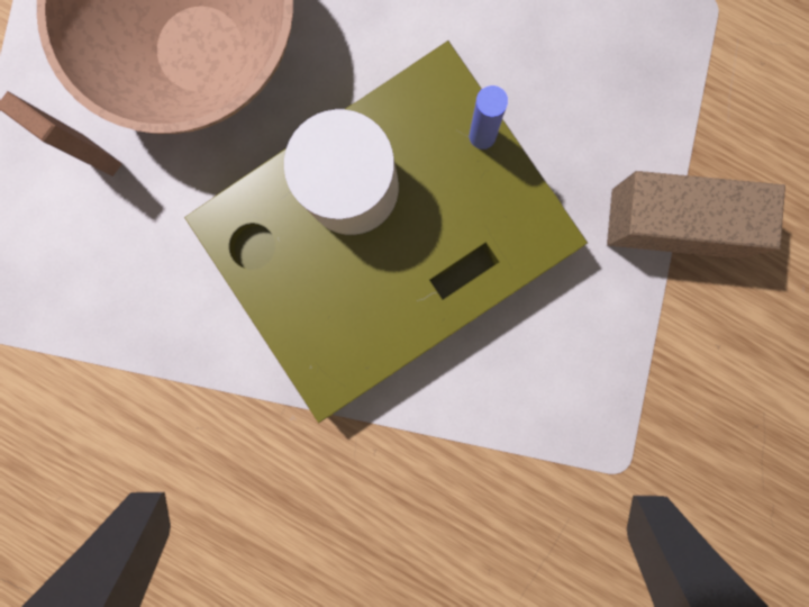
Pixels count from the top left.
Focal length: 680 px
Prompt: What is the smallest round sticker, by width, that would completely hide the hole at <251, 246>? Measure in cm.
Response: 2.0 cm

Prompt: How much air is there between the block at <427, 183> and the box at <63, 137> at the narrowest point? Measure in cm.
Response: 4.7 cm

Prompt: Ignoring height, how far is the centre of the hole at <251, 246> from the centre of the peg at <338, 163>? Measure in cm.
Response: 4.9 cm

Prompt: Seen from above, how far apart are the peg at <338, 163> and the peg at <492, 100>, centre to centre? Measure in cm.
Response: 6.0 cm

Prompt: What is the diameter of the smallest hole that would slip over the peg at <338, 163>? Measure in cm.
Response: 4.0 cm

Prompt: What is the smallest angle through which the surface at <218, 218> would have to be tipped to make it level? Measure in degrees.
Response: 0 degrees

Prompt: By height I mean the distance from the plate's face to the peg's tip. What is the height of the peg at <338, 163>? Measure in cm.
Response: 4.1 cm

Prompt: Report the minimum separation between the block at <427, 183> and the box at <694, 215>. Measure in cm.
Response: 1.3 cm

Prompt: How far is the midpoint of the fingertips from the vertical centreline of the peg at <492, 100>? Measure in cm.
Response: 11.8 cm

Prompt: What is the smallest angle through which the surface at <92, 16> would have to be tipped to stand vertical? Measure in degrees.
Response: 35 degrees

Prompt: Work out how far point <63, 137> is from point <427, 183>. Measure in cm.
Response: 14.5 cm

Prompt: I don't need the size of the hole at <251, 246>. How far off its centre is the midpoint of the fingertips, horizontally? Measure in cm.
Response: 9.7 cm

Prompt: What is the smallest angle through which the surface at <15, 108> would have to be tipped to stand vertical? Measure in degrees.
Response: 89 degrees

